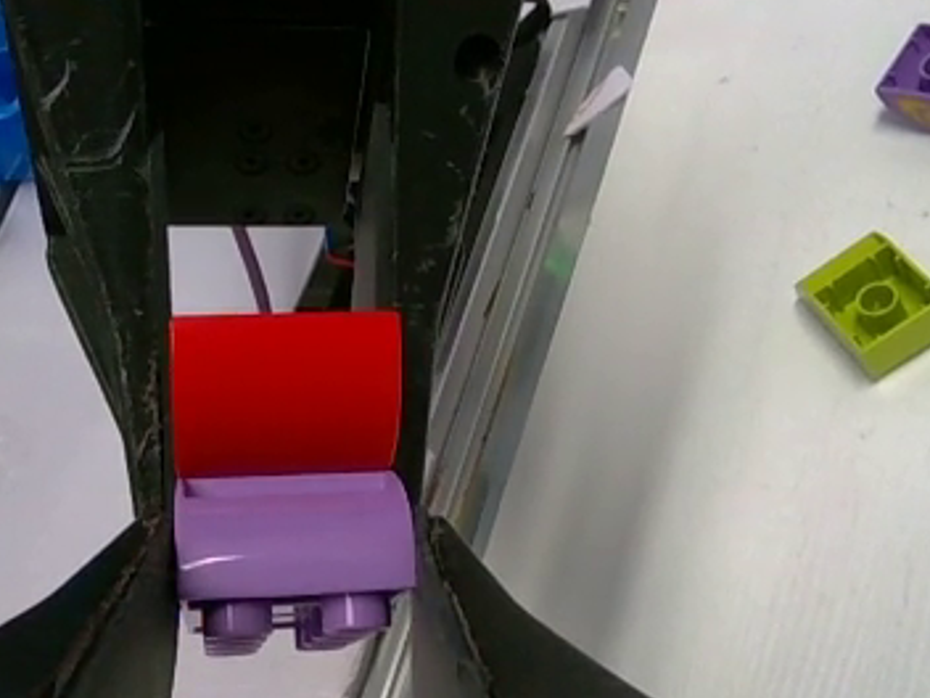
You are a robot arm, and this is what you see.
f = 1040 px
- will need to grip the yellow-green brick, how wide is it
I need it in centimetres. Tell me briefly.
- Edge to edge, the yellow-green brick spans 4.3 cm.
